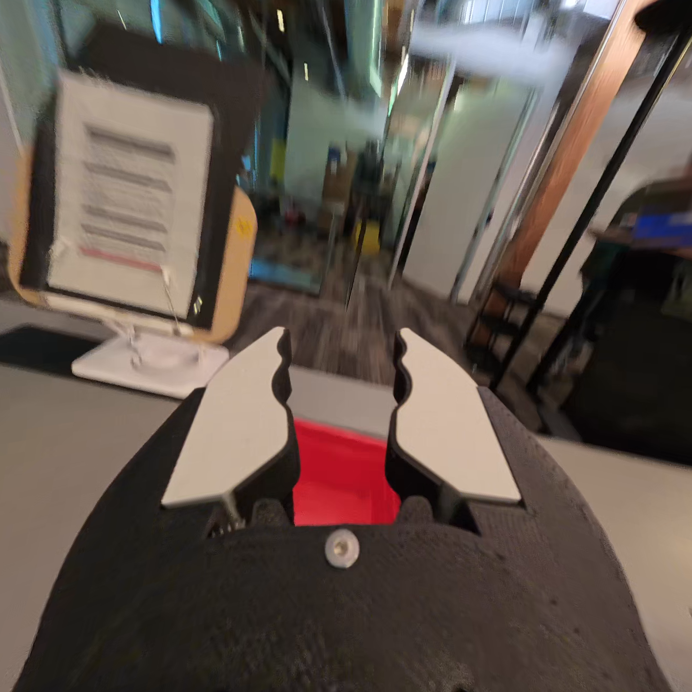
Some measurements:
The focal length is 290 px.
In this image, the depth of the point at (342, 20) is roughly 3.9 m.
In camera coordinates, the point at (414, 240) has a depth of 4.5 m.
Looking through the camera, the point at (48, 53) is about 2.8 m away.
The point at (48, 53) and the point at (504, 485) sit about 4.8 m from each other.
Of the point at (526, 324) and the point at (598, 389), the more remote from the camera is the point at (526, 324).
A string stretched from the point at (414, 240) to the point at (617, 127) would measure 2.7 m.
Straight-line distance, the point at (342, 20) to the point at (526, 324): 4.9 m.
